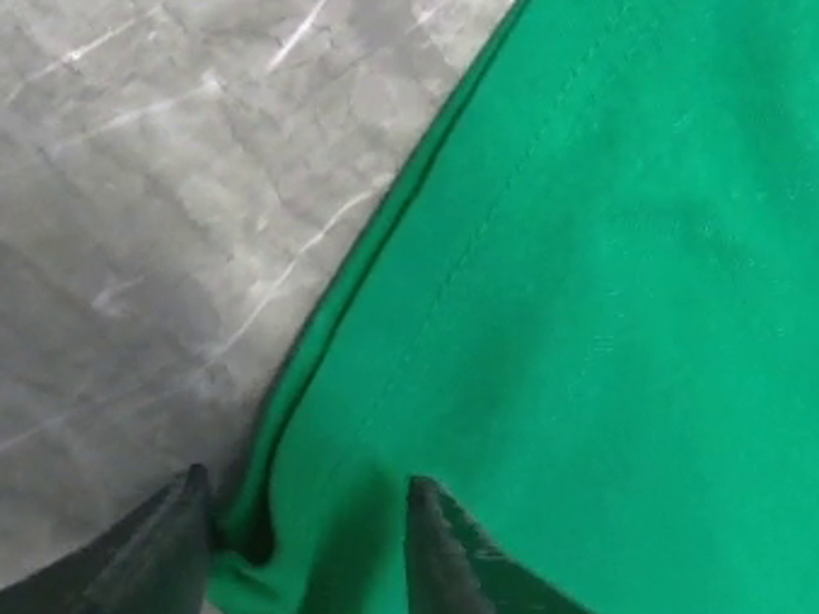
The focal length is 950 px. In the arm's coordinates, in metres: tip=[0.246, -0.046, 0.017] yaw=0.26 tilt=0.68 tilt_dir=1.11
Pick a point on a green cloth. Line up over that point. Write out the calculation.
Green cloth: at (725, 296)
Where the gripper would land: (284, 475)
Offset right in the image ≈ 0.091 m
Offset up in the image ≈ 0.019 m
Image right, in the arm's axes = (cos(yaw), sin(yaw)) = (cos(0.26), sin(0.26)) = (0.966, 0.257)
Image up, in the arm's axes = (-sin(yaw), cos(yaw)) = (-0.257, 0.966)
Move = offset right · image right + offset up · image up = 0.091 · (0.966, 0.257) + 0.019 · (-0.257, 0.966) = (0.083, 0.042) m
Target = tip + move = (0.246, -0.046) + (0.083, 0.042) = (0.329, -0.004) m
Length of the move = √(0.083² + 0.042²) = 0.093 m
Lined up already (within 0.02 m)? 0.093 ≥ 0.02, so no
